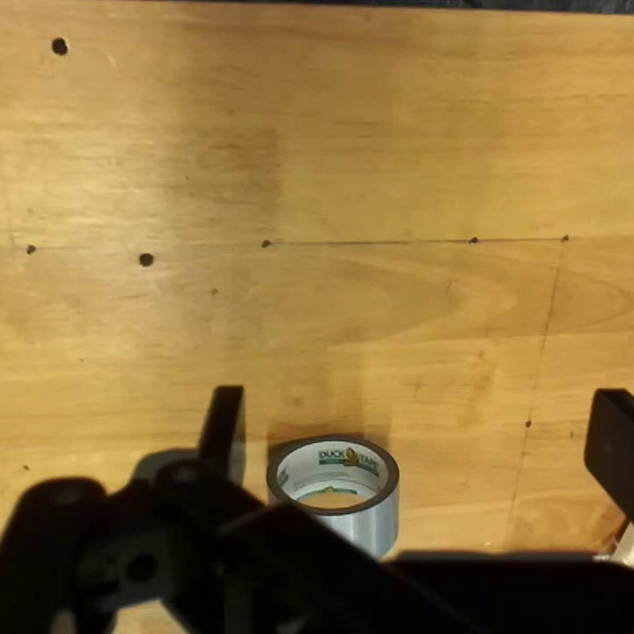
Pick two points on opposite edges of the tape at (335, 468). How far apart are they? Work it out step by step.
Actual size ≈ 9.9 cm
Opposite edges: (279, 450), (398, 513)
Size in pixels = sqrt((398 - 279)^2 + (513 - 450)^2) = 135 px
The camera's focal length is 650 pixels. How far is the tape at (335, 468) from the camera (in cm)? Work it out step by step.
Depth = focal length * actual size / size in pixels = 650 * 9.9 / 135 = 47.7 cm
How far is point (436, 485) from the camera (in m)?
0.532
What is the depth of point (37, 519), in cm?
10.1
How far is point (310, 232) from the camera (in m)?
0.429
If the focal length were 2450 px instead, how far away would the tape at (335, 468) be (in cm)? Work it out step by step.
Depth = focal length * actual size / size in pixels = 2450 * 9.9 / 135 = 179.7 cm
